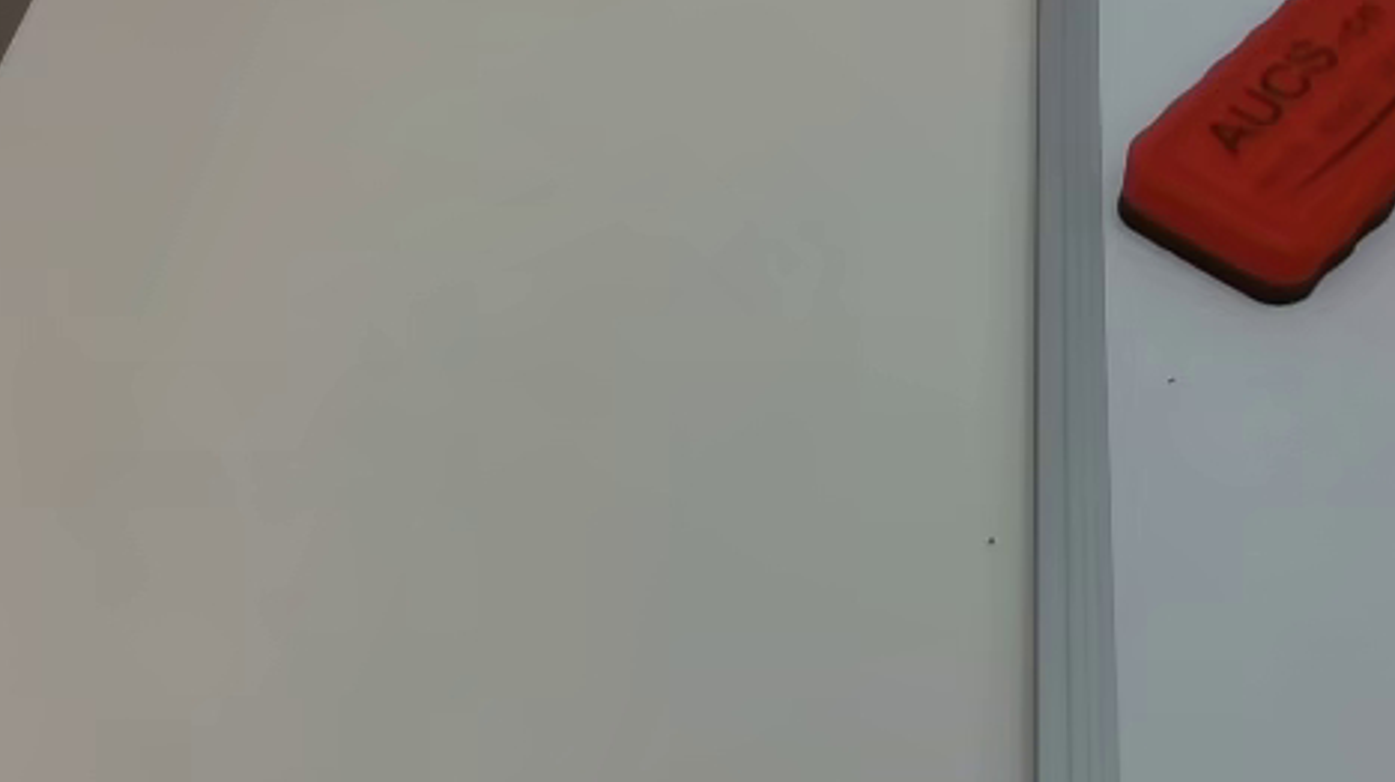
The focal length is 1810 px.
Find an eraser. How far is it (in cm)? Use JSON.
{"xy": [1300, 138], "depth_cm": 46.4}
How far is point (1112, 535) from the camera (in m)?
0.417
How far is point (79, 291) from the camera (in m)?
0.465
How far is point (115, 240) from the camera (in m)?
0.477
